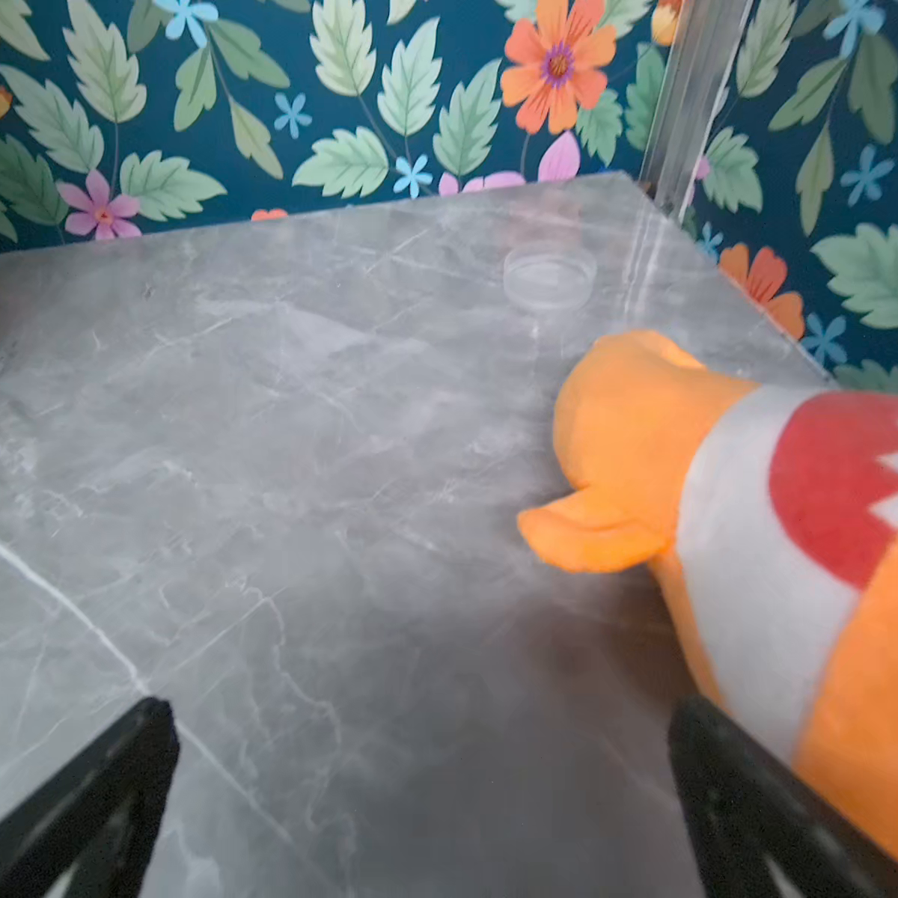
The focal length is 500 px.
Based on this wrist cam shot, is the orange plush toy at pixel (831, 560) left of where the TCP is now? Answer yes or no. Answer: No.
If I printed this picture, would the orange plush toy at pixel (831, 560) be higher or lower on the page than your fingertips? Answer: Higher.
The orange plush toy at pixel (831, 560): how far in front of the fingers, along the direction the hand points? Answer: 0.9 in.
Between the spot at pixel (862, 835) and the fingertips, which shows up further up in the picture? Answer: The fingertips.
